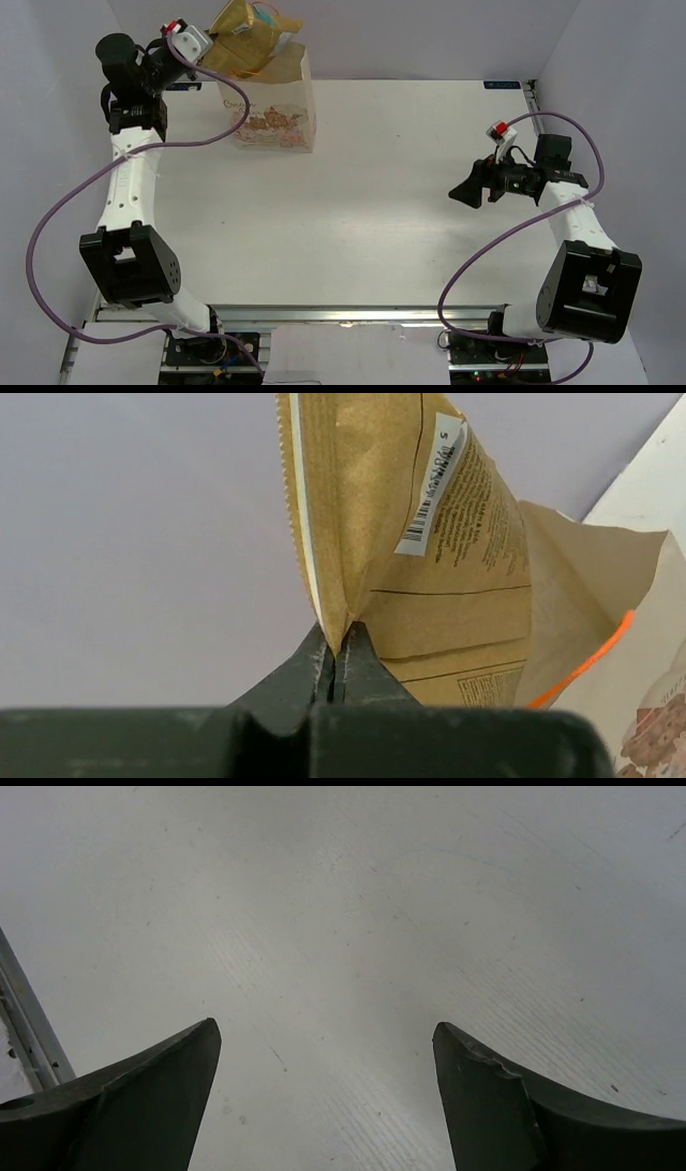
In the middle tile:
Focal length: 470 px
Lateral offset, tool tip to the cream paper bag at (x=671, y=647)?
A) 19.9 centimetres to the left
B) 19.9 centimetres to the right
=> B)
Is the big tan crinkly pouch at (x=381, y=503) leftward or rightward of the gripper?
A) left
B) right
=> B)
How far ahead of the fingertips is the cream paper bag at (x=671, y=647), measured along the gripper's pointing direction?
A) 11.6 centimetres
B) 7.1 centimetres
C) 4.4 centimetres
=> B)
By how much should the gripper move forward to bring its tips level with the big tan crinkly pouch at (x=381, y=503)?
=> 1.0 centimetres
